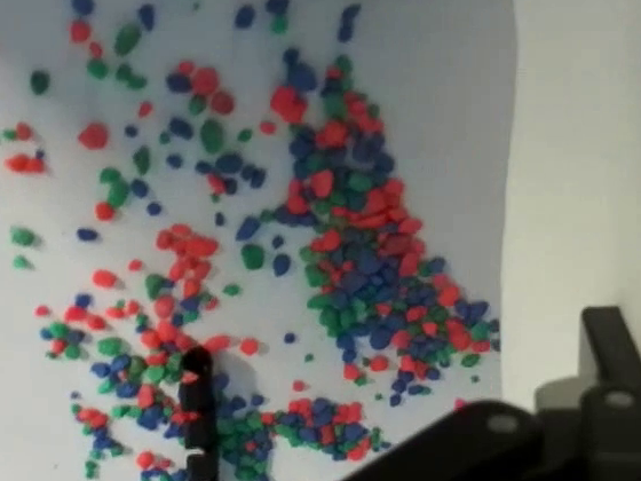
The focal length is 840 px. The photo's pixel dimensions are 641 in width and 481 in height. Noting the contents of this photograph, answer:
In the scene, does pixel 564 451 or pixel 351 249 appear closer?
pixel 564 451

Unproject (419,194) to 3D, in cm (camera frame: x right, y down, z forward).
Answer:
(3.3, -1.5, 27.8)

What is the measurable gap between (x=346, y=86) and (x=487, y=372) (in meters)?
0.113

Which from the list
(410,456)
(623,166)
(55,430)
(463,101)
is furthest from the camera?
(55,430)

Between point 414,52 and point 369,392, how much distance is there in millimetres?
121

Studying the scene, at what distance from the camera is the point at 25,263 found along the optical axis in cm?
29.3

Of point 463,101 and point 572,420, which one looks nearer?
point 572,420

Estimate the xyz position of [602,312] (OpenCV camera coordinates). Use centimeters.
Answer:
(5.4, 1.4, 15.5)

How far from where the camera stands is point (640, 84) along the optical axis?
0.147 m

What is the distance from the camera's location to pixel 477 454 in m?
0.110

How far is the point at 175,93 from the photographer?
0.895ft

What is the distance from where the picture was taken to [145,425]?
309 millimetres

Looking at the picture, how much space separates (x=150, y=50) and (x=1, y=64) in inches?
1.71

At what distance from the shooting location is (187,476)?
316 millimetres

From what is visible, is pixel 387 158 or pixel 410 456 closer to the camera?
pixel 410 456

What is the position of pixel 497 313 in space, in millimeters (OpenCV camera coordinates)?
(62, 26, 291)

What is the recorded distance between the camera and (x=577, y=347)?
0.159 metres

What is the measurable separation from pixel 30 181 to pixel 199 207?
5.1 cm

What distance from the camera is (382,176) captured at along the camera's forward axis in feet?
0.902

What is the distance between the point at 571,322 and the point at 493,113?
4.66 inches

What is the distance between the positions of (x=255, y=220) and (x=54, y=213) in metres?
0.063

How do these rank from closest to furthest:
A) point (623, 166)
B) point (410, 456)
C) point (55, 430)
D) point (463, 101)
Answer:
1. point (410, 456)
2. point (623, 166)
3. point (463, 101)
4. point (55, 430)

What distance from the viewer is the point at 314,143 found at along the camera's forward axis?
274 millimetres
